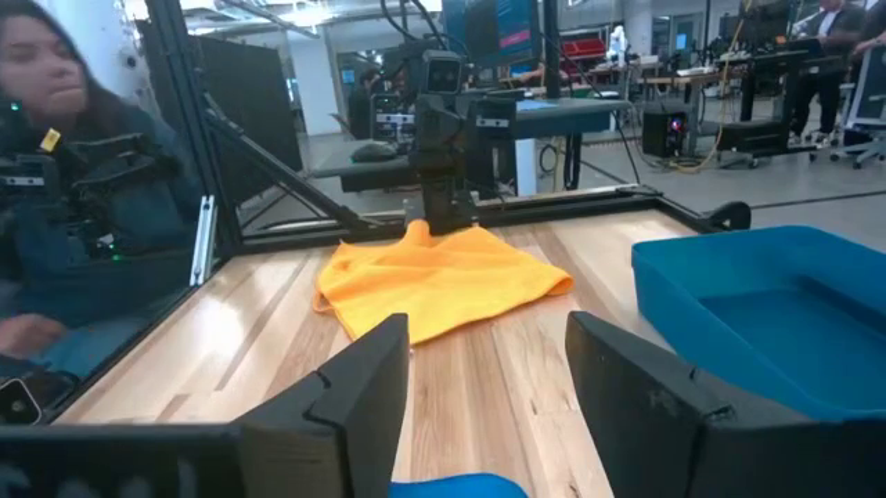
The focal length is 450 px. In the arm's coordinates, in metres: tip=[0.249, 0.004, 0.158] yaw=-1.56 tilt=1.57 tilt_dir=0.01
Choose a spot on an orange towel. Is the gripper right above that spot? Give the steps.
Orange towel: pixel (453, 278)
Spot straight below the gripper: below the image
Offset right in the image ≈ -0.008 m
Offset up in the image ≈ 0.398 m
Image right, in the arm's axes = (cos(yaw), sin(yaw)) = (cos(-1.56), sin(-1.56)) = (0.011, -1.000)
Image up, in the arm's axes = (-sin(yaw), cos(yaw)) = (1.000, 0.011)
Move = offset right × image right + offset up × image up = -0.008 × (0.011, -1.000) + 0.398 × (1.000, 0.011) = (0.398, 0.012) m
Goal = tip + move = (0.249, 0.004) + (0.398, 0.012) = (0.647, 0.016) m
Length of the move = √(0.398² + 0.012²) = 0.398 m
Lined up (within 0.02 m)? 0.398 ≥ 0.02, so no
